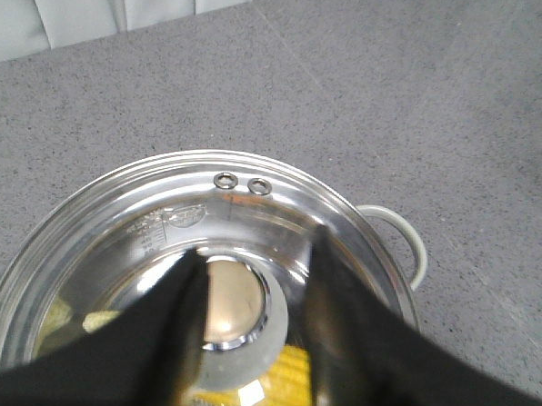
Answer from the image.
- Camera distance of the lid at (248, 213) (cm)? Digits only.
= 32
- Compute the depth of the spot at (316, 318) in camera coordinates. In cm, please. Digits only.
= 11
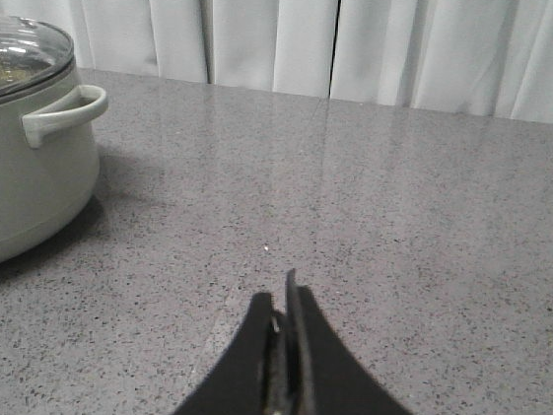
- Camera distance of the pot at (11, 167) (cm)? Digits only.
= 34
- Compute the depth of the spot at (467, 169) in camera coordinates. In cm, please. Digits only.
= 57
